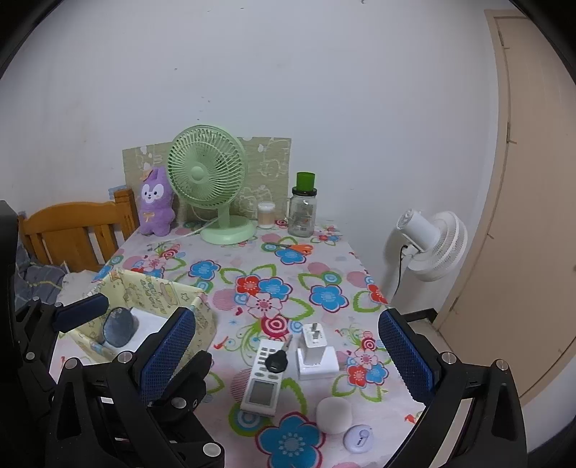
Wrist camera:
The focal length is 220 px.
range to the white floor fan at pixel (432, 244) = 66.4 cm
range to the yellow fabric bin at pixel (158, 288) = 30.4 cm
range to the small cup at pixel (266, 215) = 68.1 cm
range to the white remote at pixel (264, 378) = 25.7 cm
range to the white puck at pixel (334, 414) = 21.2 cm
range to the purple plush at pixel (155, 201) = 58.4 cm
